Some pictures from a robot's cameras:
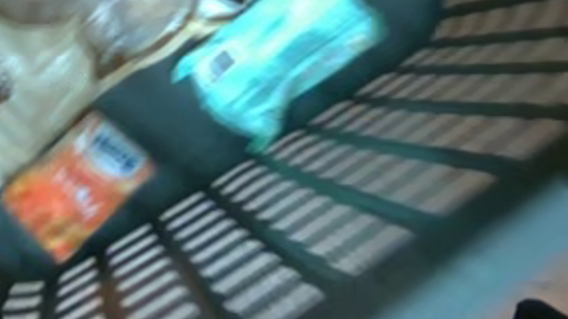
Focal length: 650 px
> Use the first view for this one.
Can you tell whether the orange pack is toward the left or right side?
left
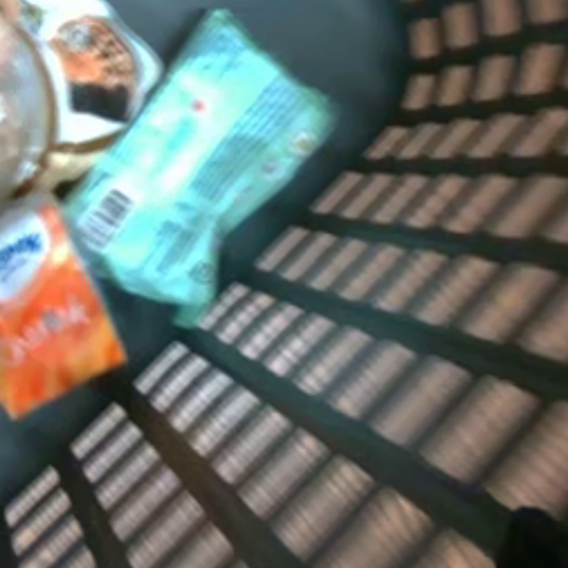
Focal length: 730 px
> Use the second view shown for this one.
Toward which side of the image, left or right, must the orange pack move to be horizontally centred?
right
